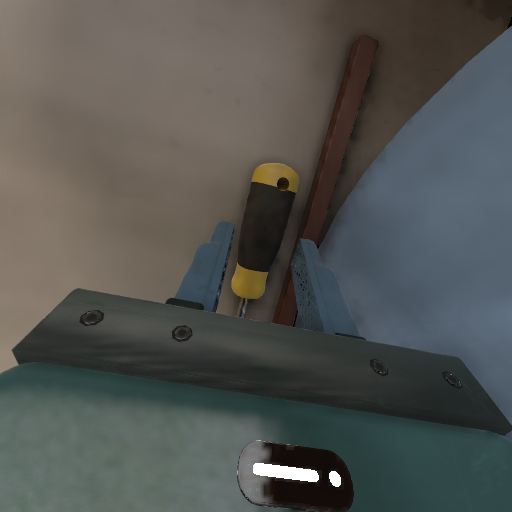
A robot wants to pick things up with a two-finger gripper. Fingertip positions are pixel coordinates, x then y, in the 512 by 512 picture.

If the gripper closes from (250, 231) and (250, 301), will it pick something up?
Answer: No

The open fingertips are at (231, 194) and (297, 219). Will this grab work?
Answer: Yes

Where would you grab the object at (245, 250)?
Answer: [[225, 225], [291, 239]]

